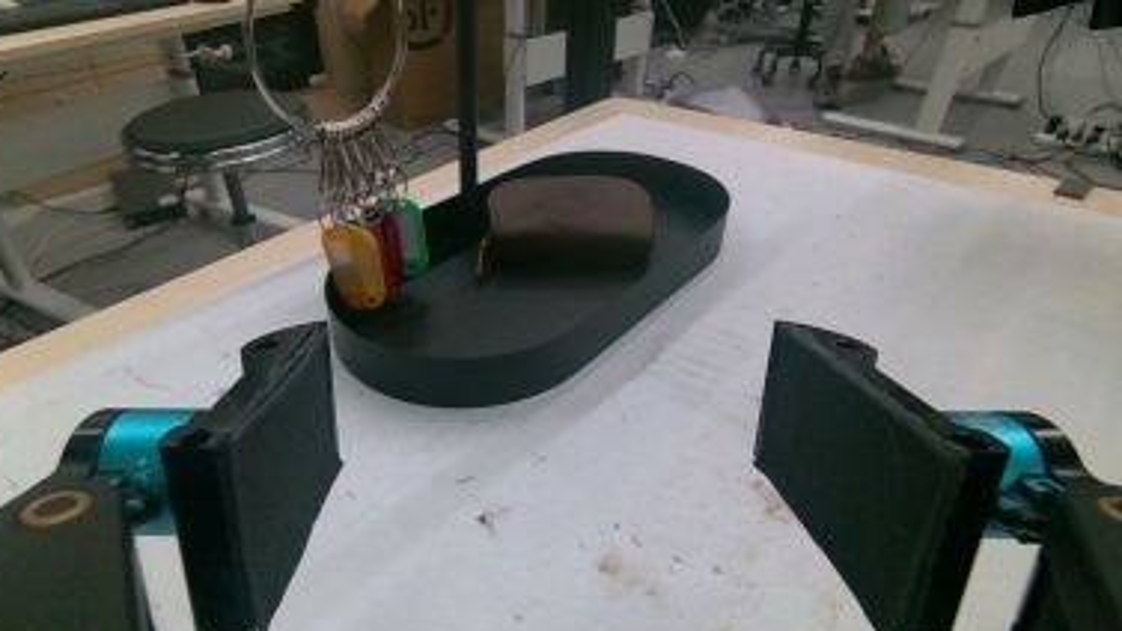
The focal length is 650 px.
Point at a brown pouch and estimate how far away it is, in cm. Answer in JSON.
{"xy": [572, 221], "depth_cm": 40.9}
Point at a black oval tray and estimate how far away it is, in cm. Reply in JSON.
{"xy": [453, 334], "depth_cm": 35.6}
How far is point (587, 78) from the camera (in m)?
1.403
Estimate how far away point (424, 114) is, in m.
2.619
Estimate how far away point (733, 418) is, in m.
0.299
